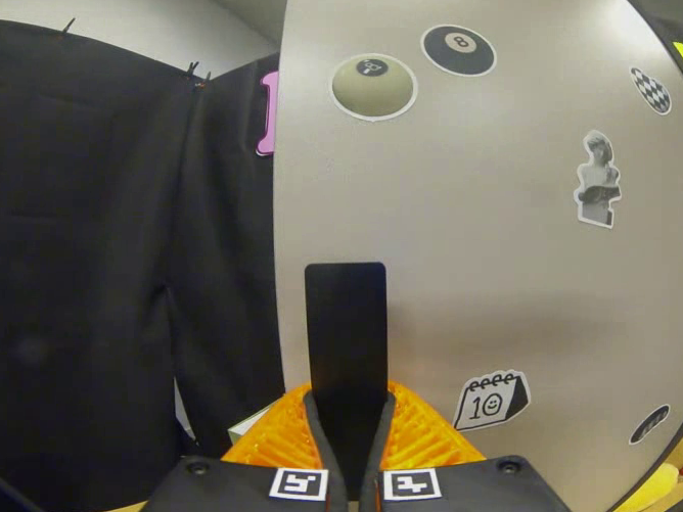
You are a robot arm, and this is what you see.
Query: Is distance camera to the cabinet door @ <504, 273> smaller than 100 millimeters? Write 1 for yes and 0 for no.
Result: 0
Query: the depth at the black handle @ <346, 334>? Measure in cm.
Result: 12.7 centimeters.
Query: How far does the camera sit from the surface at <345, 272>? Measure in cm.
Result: 12.8 centimeters.
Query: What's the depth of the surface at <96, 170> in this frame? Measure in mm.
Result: 760 millimeters.
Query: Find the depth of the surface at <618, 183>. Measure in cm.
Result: 15.7 centimeters.
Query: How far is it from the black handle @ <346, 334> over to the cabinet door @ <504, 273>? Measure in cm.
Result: 9.2 centimeters.
